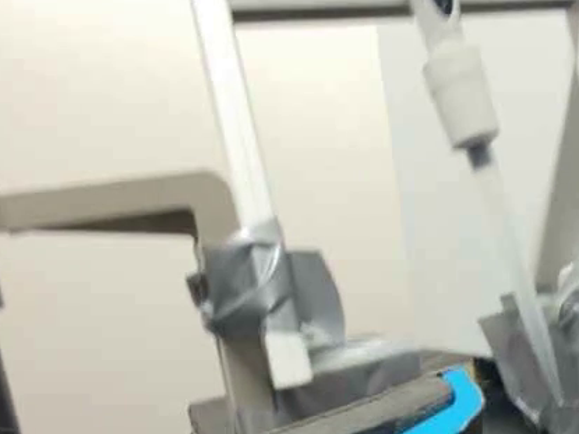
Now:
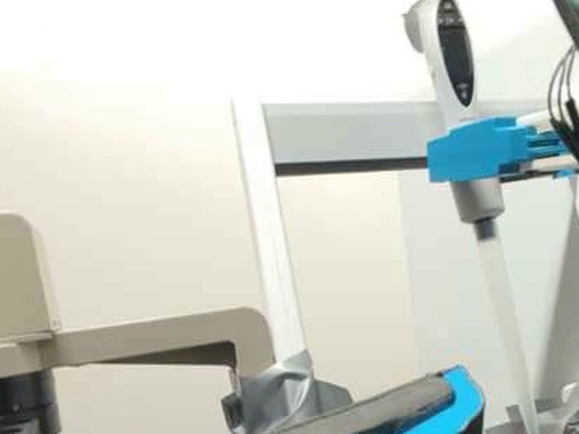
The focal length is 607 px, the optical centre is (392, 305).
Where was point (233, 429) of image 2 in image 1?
[200, 305]
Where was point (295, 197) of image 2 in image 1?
[272, 92]
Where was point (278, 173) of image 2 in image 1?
[235, 20]
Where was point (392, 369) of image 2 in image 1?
[383, 275]
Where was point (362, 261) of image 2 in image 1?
[347, 162]
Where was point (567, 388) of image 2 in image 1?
[564, 272]
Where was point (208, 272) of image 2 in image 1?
hidden
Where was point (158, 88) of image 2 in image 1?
out of view
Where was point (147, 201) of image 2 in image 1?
[112, 97]
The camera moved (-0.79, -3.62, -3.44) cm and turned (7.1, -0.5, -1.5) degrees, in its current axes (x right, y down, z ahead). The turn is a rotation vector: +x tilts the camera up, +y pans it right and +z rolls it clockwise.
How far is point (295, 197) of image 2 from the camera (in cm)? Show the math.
Same point in image 1: (272, 92)
Lens distortion: small
Without the rotation = (272, 92) rotated by (-7.1, 0.5, 1.5) degrees = (286, 171)
Disparity in y = 171 − 197 = -26 px
Pixels from centre = 171 − 305 = -134 px
Depth = (focal length × move down − pixels from centre × move ahead) / disparity = (607 × (-3.62) − (-134) × (-3.44)) / (-26) = (-2197.34 − 460.96) / (-26) = -2658.3 / (-26) = 102.2 cm
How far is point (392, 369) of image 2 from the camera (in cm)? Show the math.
Same point in image 1: (383, 275)
Lens distortion: small
Without the rotation = (383, 275) rotated by (-7.1, 0.5, 1.5) degrees = (388, 350)
Disparity in y = 350 − 369 = -19 px
Pixels from centre = 350 − 305 = 45 px
Depth = (focal length × move down − pixels from centre × move ahead) / disparity = (607 × (-3.62) − 45 × (-3.44)) / (-19) = (-2197.34 − (-154.8)) / (-19) = -2042.54 / (-19) = 107.5 cm
